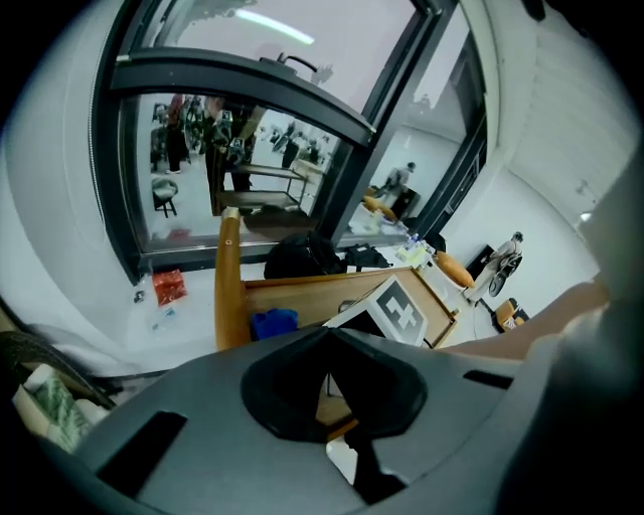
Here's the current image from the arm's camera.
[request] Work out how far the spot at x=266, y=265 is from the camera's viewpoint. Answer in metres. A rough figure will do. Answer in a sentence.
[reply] It's 0.65 m away.
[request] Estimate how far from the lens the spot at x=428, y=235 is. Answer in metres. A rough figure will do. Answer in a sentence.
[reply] It's roughly 2.10 m from the lens.
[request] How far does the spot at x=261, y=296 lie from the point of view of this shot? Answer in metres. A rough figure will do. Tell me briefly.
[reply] 0.28 m, roughly.
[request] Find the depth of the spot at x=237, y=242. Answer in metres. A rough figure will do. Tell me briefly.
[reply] Somewhere near 0.18 m.
